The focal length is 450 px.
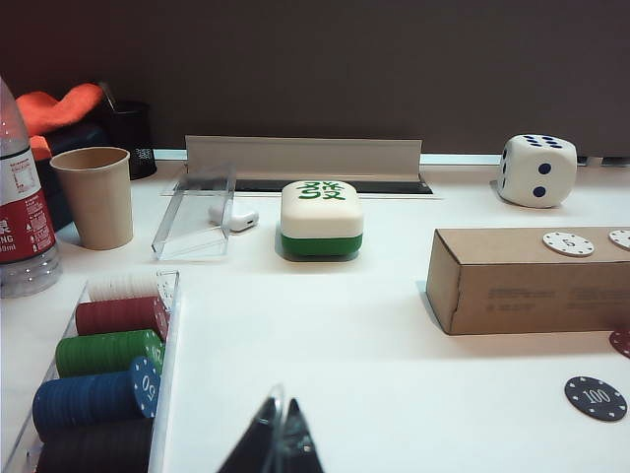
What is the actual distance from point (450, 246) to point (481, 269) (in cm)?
3.3

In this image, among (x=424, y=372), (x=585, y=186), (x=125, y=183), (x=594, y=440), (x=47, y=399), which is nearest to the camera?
(x=47, y=399)

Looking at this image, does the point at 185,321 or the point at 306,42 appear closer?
the point at 185,321

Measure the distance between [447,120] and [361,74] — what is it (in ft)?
0.528

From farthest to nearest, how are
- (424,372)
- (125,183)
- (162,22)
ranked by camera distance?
(162,22)
(125,183)
(424,372)

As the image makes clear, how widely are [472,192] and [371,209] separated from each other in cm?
17.2

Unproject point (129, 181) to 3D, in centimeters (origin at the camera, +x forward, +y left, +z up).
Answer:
(47.8, 20.7, 6.0)

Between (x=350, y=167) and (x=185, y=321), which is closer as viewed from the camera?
(x=185, y=321)

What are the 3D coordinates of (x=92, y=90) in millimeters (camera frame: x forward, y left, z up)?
(629, 324, 207)

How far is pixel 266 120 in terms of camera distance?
723mm

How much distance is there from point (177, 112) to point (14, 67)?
0.242 metres

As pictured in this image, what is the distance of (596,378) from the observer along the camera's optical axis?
328 mm

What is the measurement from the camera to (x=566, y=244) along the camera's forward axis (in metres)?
0.368

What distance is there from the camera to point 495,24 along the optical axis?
660 millimetres

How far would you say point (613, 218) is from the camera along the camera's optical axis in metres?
0.588

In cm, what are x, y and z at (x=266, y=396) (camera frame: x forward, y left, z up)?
(30.7, 3.9, -10.9)

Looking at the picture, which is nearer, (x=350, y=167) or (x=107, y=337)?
(x=107, y=337)

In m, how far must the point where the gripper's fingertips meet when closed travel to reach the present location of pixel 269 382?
0.234

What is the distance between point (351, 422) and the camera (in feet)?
0.951

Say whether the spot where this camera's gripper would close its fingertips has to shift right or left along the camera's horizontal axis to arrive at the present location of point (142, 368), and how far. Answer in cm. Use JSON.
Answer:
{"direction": "left", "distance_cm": 10.0}

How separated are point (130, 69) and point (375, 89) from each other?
37.4 cm

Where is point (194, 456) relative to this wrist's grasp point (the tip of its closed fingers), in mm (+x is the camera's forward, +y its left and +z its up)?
(170, 67, -91)

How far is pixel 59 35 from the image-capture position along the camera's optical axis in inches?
25.53

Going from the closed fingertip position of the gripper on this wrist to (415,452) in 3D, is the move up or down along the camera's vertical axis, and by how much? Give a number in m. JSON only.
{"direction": "down", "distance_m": 0.092}

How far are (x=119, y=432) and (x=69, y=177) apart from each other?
0.287 metres

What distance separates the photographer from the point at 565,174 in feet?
1.926

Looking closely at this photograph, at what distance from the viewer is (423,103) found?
28.18 inches
